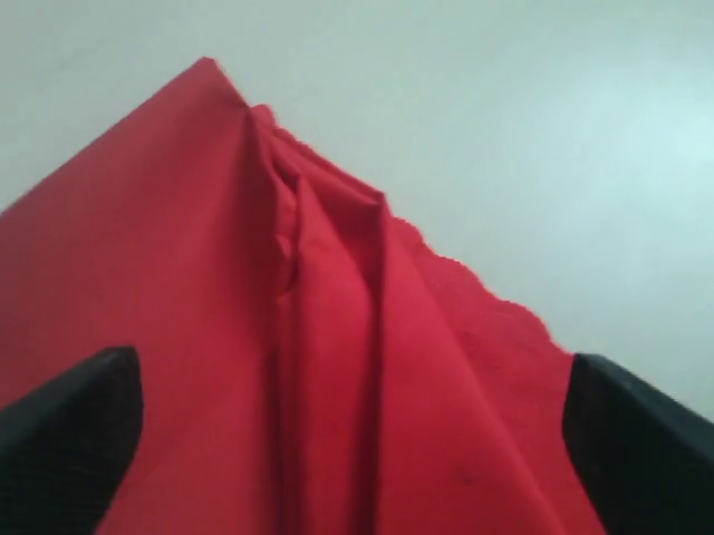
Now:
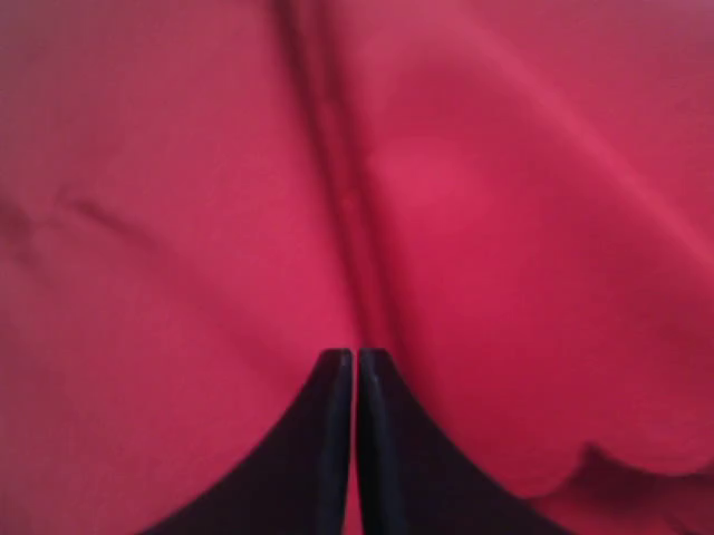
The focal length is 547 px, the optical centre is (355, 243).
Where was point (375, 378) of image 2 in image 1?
on the gripper
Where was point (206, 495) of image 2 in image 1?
on the gripper
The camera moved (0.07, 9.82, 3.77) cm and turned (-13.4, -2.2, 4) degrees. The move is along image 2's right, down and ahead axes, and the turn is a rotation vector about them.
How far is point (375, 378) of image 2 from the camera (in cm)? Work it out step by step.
Match in image 1: it moves with the camera, so can't triangulate
Estimated depth ≈ 10.0 cm
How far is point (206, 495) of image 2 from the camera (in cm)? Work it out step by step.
Match in image 1: it moves with the camera, so can't triangulate
Estimated depth ≈ 6.6 cm
